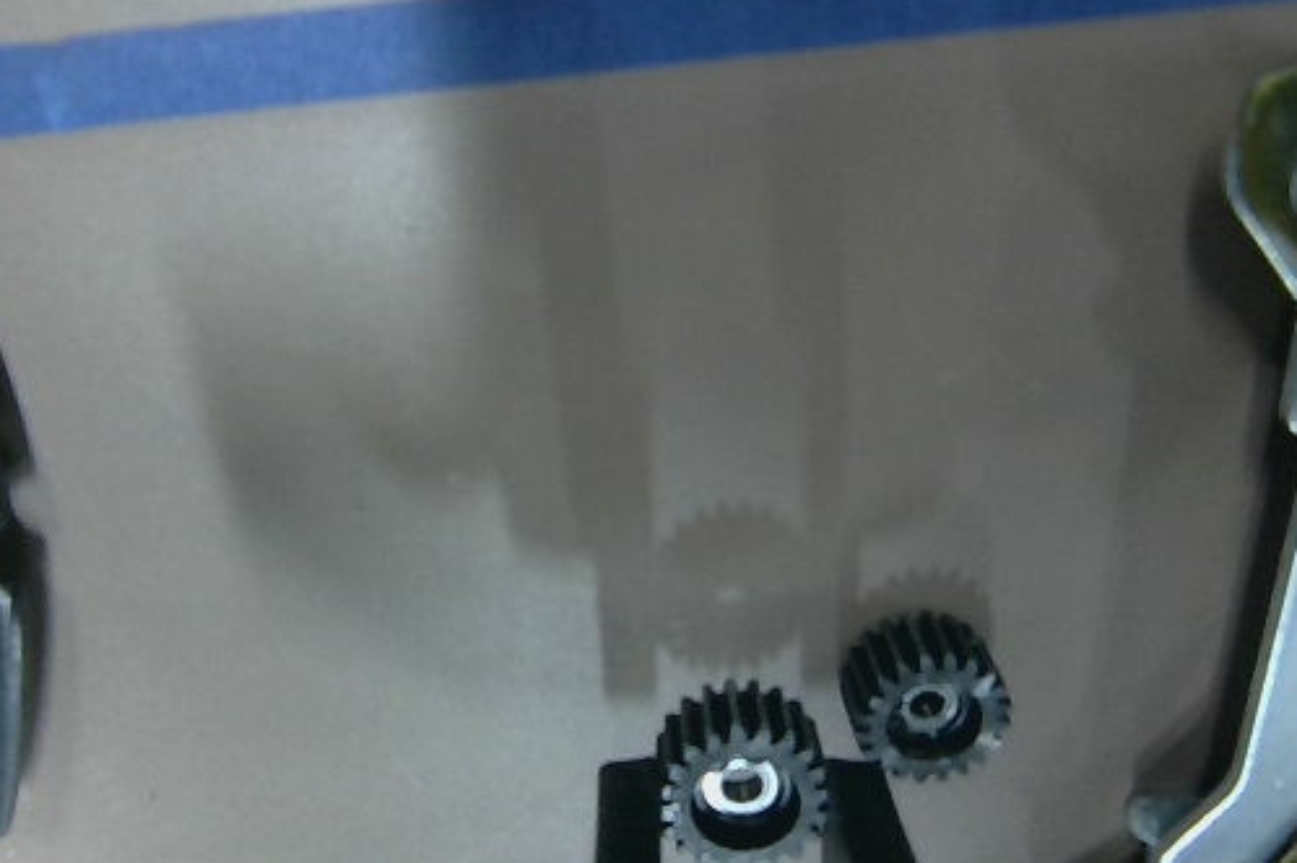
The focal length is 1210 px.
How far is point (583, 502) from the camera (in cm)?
15.8
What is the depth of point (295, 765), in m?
0.173
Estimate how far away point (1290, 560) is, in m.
0.154
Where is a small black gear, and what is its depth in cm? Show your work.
Position in the image: (926, 692)
Edges: (896, 620), (954, 773)
Size in pixels = sqrt((954 - 896)^2 + (773 - 620)^2) = 164 px
Actual size ≈ 2.2 cm
Depth = focal length * actual size / size in pixels = 1210 * 2.2 / 164 = 16.2 cm
